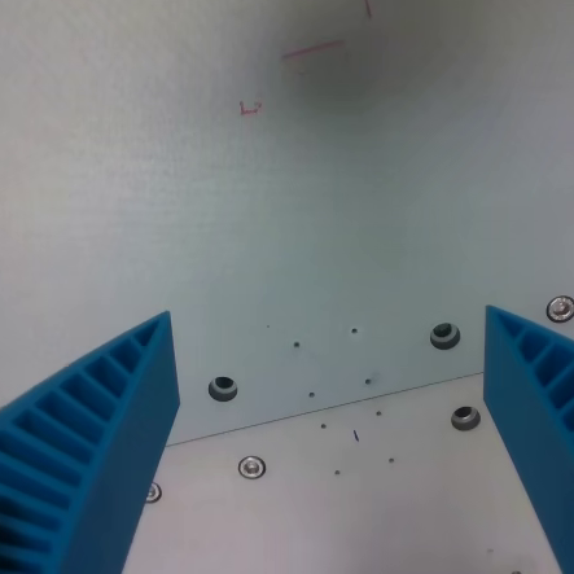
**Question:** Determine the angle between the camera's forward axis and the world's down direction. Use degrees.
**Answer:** 24

